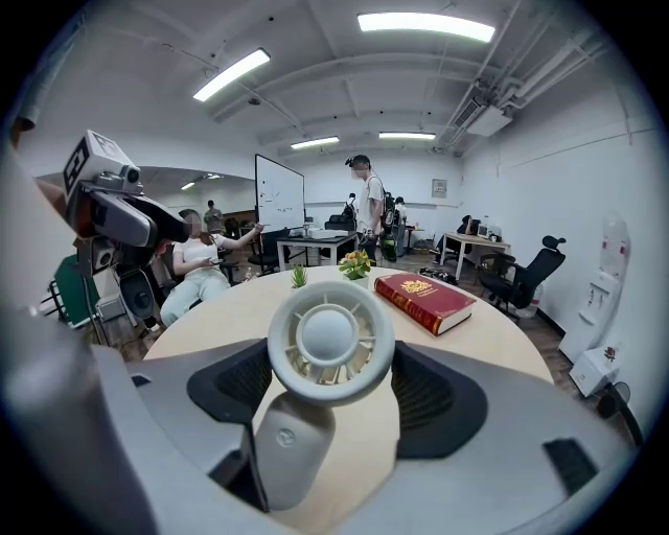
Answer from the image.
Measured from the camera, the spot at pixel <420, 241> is 14.4 feet away.
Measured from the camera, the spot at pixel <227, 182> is 17.2 feet away.
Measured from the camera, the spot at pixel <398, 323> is 1.2 feet away.
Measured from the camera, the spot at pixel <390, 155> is 13.1 feet away.
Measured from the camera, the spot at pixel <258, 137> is 11.8 feet away.
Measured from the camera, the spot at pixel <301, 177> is 8.0 feet away.
